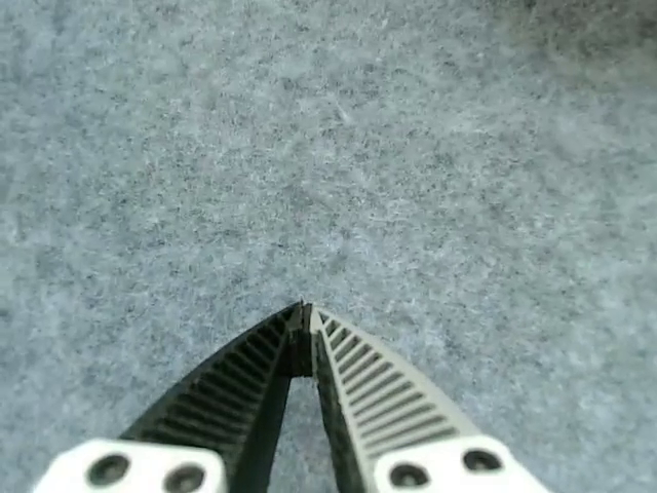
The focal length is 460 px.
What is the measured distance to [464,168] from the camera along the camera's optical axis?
136mm

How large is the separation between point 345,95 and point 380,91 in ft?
0.03

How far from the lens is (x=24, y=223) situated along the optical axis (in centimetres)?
14.3

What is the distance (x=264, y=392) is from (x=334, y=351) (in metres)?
0.02

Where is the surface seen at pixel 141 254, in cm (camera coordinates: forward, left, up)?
(14.0, 5.6, -0.3)

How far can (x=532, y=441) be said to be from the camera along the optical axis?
0.13 metres

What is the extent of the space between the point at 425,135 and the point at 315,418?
0.09 metres

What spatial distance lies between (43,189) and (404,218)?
0.364 feet

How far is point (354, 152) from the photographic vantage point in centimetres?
13.8

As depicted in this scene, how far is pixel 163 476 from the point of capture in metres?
0.07

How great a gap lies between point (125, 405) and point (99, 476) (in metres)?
0.07

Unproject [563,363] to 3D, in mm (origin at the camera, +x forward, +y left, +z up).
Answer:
(130, -66, -33)

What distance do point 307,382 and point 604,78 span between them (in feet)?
0.41

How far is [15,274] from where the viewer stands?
14.2cm

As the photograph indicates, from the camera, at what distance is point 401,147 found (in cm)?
13.7

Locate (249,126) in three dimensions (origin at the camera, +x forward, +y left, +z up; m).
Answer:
(0.140, 0.023, 0.036)

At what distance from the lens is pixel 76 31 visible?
0.478 feet

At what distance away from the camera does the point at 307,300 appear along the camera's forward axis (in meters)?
0.14
